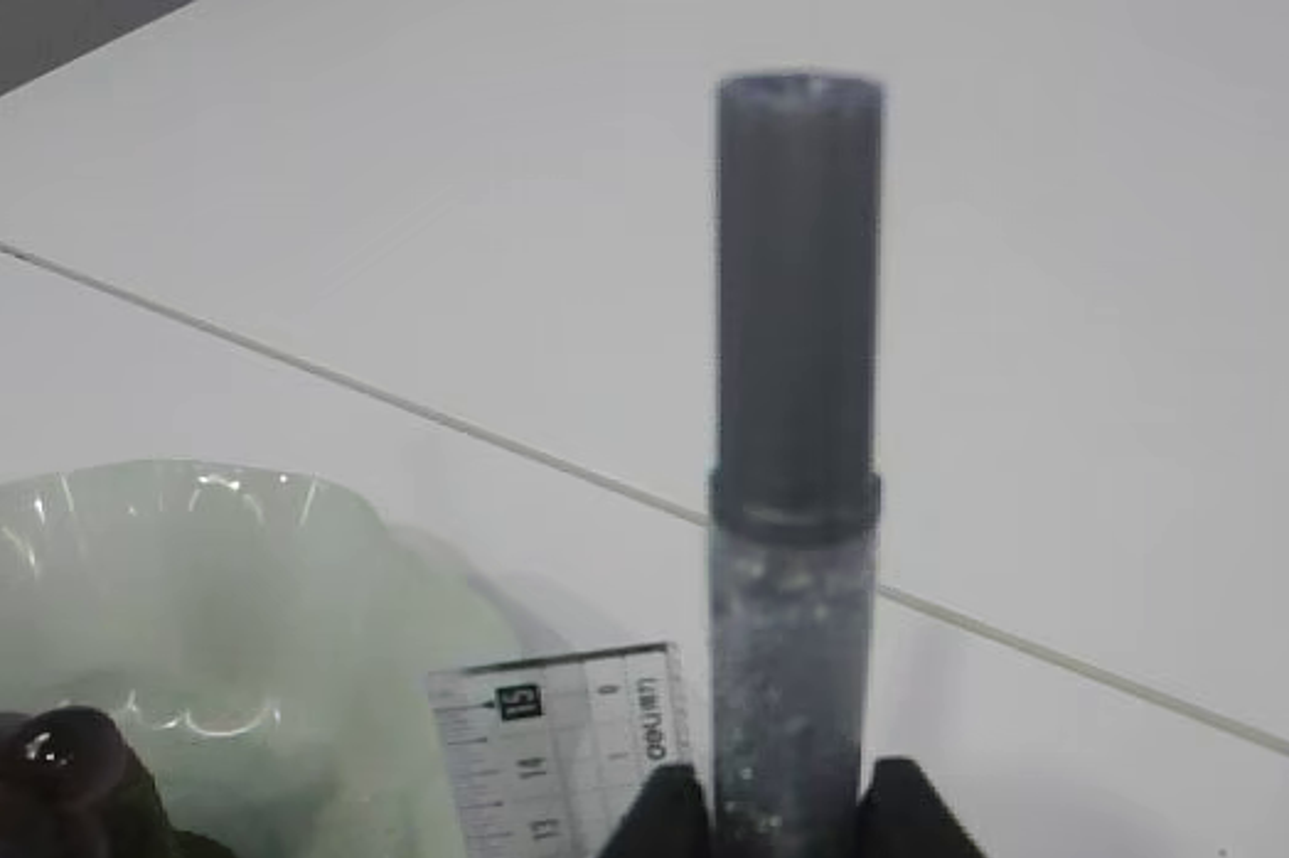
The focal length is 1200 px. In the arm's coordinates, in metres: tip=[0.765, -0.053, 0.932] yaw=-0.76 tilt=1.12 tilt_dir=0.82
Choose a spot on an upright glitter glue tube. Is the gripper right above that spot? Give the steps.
Upright glitter glue tube: at (795, 419)
Where the gripper would land: (775, 797)
Offset right in the picture ≈ 0.002 m
Offset up in the picture ≈ 0.006 m
Picture right, in the arm's axes = (cos(yaw), sin(yaw)) = (cos(-0.76), sin(-0.76)) = (0.725, -0.689)
Picture up, in the arm's axes = (-sin(yaw), cos(yaw)) = (0.689, 0.725)
Move = offset right * picture right + offset up * picture up = 0.002 * (0.725, -0.689) + 0.006 * (0.689, 0.725) = (0.006, 0.003) m
New position = tip + move = (0.765, -0.053) + (0.006, 0.003) = (0.771, -0.050) m
Length of the move = sqrt(0.006^2 + 0.003^2) = 0.007 m
Lined up (within 0.02 m)? 0.007 < 0.02, so yes
